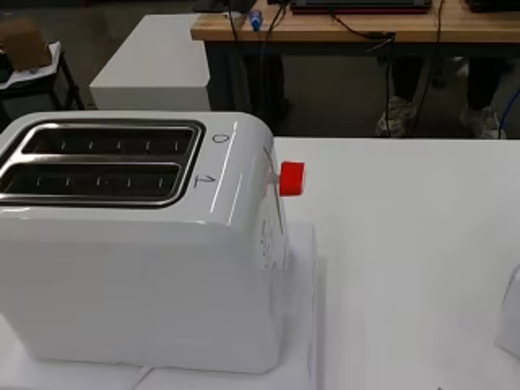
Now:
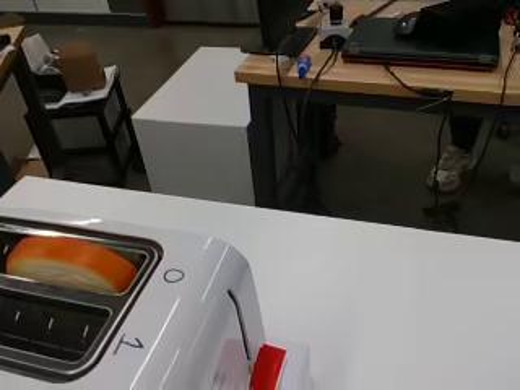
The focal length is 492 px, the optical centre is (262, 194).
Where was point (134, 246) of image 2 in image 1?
[179, 125]
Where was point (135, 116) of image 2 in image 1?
[92, 84]
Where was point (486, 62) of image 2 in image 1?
[421, 5]
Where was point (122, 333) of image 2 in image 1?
[196, 175]
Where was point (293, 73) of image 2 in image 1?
[247, 27]
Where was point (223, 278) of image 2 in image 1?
[258, 138]
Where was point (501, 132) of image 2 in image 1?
[436, 83]
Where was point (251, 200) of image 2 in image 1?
hidden
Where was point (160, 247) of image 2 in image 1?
[201, 123]
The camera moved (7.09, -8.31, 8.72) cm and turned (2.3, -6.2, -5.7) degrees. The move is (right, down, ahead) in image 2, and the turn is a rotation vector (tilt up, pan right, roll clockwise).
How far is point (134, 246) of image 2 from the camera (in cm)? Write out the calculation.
Same point in image 1: (179, 125)
Lens distortion: small
With the camera's turn undone = (179, 125) rotated by (-2.3, 6.2, 5.7) degrees = (239, 141)
Disparity in x = 239 - 134 = 105 px
Pixels from centre = 239 - 262 = -23 px
Depth = (focal length * move right - pixels from centre * move ahead) / disparity = (492 * 7.09 - (-23) * 8.72) / 105 = (3488.28 - (-200.56)) / 105 = 3688.84 / 105 = 35.1 cm
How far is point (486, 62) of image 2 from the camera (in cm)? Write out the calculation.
Same point in image 1: (421, 5)
Lens distortion: small
With the camera's turn undone = (421, 5) rotated by (-2.3, 6.2, 5.7) degrees = (497, 39)
Disparity in y = 39 - 62 = -23 px
Pixels from centre = 39 - 194 = -155 px
Depth = (focal length * move down - pixels from centre * move ahead) / disparity = (492 * (-8.31) - (-155) * 8.72) / (-23) = (-4088.52 - (-1351.6)) / (-23) = -2736.92 / (-23) = 119.0 cm
